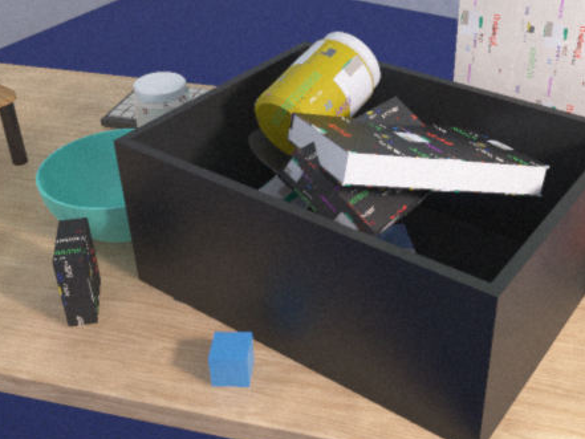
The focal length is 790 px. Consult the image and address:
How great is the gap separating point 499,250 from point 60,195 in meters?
0.507

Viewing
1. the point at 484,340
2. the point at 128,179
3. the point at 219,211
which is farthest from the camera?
the point at 128,179

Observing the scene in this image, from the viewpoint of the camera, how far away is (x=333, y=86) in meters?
0.786

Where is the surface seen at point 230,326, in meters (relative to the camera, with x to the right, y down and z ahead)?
(-0.061, 0.106, 0.785)

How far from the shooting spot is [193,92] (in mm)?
1191

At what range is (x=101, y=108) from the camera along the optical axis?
1.195 meters

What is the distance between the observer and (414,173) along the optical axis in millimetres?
660

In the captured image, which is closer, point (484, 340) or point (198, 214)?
point (484, 340)

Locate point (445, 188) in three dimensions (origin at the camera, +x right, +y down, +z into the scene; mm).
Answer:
(133, -26, 676)

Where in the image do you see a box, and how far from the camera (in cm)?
(77, 272), 76.2 cm

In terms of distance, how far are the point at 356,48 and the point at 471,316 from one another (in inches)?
13.89

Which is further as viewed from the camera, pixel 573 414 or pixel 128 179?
pixel 128 179

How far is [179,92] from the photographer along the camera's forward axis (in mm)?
988

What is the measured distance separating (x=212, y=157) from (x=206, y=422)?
29.4cm

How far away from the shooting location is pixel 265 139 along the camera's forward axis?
0.838 meters

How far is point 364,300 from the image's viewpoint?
2.098 feet

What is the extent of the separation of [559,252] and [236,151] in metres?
0.392

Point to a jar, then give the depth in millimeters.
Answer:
[319,86], 780 millimeters

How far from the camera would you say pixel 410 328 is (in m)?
0.621
